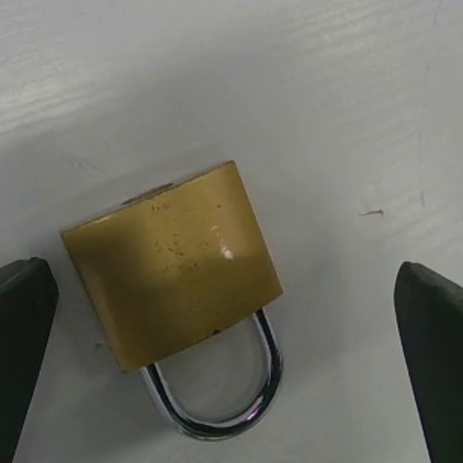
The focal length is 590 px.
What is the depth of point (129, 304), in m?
0.146
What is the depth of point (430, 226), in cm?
19.3
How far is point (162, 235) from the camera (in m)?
0.148
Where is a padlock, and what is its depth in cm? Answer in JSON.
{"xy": [174, 265], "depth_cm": 14.9}
